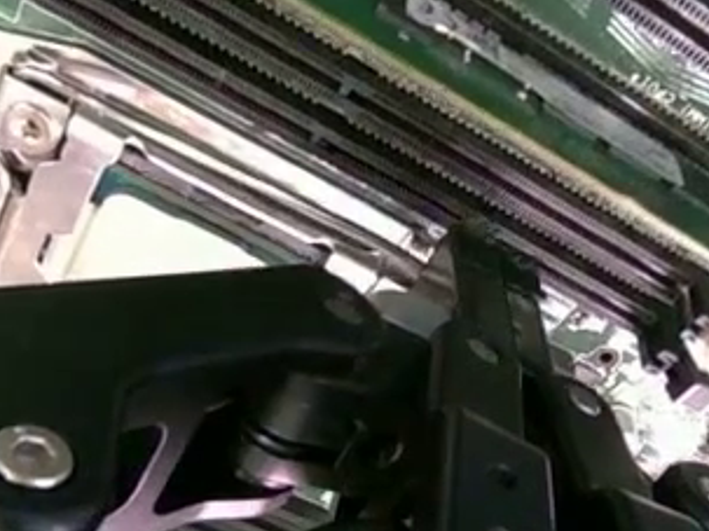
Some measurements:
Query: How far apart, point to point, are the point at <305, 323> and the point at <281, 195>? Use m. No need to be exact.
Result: approx. 0.06m
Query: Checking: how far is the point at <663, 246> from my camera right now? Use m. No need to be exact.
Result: approx. 0.16m
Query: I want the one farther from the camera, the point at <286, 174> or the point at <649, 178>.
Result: the point at <286, 174>
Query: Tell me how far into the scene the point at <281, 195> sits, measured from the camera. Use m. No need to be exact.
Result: approx. 0.16m
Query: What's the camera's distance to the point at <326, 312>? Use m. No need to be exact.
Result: approx. 0.11m
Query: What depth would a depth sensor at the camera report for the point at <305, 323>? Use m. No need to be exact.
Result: approx. 0.11m
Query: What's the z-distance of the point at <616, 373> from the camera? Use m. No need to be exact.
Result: approx. 0.18m
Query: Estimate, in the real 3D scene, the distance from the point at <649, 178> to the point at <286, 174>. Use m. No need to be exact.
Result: approx. 0.06m
